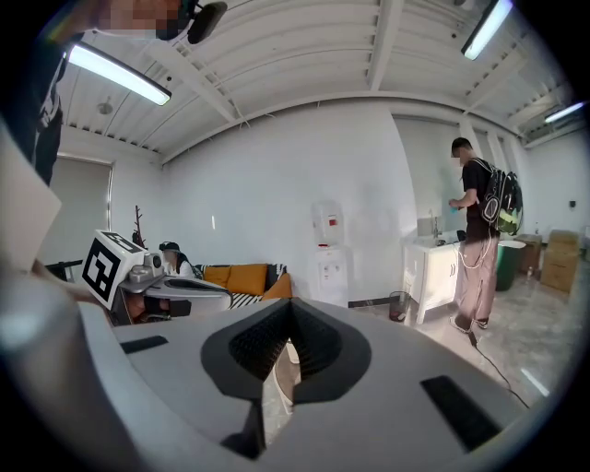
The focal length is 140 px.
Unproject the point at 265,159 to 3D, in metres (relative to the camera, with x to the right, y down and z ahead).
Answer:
(-0.356, -0.936, 1.704)

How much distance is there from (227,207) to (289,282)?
1333 mm

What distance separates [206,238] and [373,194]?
2.430 m

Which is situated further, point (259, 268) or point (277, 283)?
point (259, 268)

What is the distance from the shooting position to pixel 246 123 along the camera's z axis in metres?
1.740

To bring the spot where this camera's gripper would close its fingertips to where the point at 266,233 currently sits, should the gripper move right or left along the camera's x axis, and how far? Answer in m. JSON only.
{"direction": "left", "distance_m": 0.325}

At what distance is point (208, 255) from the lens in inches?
78.31

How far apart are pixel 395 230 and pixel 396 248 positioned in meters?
0.221

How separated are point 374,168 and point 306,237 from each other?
116.6 centimetres

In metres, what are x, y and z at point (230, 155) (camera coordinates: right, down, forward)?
(-0.922, -1.122, 1.820)

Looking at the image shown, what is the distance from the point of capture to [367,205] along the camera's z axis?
1466 mm

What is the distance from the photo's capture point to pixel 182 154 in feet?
6.797

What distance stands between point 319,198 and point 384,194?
30.60 inches

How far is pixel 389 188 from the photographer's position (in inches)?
54.86

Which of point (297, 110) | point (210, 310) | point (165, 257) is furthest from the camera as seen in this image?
point (297, 110)

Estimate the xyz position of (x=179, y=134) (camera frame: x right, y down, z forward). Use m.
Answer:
(-1.947, -1.657, 1.686)

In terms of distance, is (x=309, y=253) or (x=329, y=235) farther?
(x=309, y=253)

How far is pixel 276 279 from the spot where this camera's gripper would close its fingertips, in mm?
1605

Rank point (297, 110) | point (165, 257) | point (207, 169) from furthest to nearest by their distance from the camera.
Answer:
1. point (207, 169)
2. point (297, 110)
3. point (165, 257)

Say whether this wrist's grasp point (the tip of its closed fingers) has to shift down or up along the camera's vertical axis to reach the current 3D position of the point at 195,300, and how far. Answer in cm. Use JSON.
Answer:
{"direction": "down", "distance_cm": 2.5}

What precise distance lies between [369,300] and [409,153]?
2036mm

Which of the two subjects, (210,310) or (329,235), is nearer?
(210,310)

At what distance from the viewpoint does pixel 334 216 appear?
132.5cm

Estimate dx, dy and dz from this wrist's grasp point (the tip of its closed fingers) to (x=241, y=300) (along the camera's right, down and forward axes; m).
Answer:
(-0.535, 0.698, 1.231)

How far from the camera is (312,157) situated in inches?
61.82

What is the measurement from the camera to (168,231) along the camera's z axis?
2224 millimetres

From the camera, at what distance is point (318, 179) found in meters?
1.572
